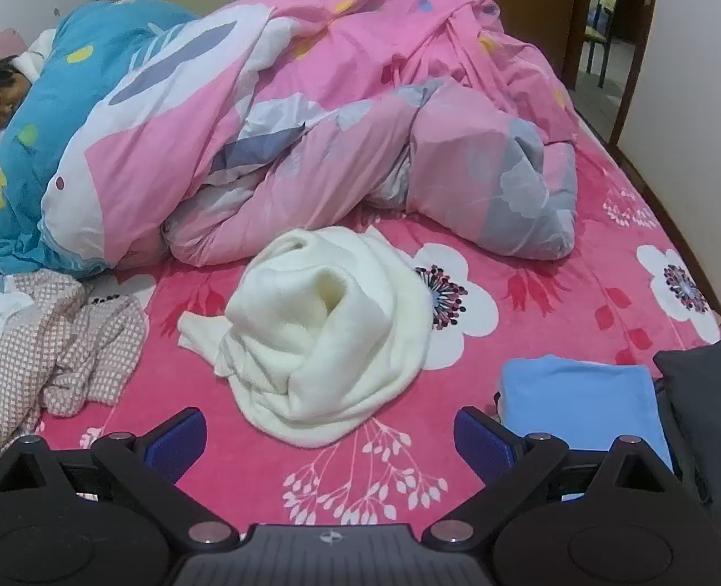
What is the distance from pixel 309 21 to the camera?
698 millimetres

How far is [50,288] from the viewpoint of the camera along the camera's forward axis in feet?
2.077

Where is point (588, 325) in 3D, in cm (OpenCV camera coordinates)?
(40.8, 5.5, 65.1)

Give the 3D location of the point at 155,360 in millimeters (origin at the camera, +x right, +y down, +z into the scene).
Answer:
(-348, 115, 631)

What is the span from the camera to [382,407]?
0.582 metres

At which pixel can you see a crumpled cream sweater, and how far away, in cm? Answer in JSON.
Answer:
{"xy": [330, 322], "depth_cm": 51.8}

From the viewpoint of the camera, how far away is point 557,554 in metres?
0.048

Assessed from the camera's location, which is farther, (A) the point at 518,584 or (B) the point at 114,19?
(B) the point at 114,19

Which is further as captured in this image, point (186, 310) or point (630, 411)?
point (186, 310)

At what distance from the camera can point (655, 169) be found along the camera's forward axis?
168.5cm

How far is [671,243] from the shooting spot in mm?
766

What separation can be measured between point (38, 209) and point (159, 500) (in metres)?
0.914

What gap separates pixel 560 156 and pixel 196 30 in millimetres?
830

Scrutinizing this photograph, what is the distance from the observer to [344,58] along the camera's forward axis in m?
0.738

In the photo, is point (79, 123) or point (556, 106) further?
point (556, 106)

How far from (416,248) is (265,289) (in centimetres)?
35.7

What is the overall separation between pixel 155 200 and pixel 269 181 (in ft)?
0.676

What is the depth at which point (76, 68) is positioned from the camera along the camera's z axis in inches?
23.59
